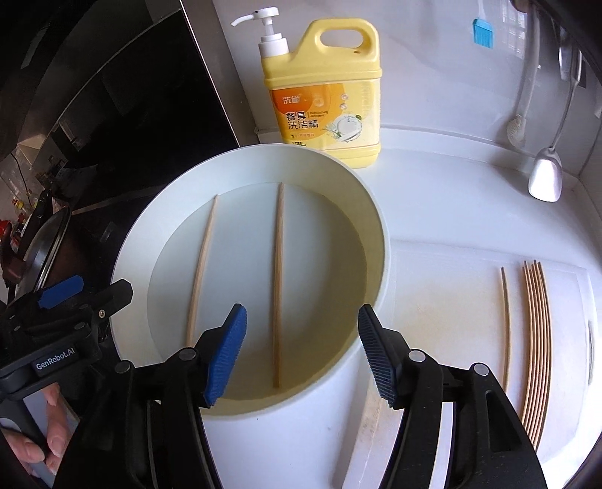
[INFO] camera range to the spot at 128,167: 35.0 cm
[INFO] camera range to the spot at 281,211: 26.5 cm
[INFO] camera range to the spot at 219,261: 24.8 cm
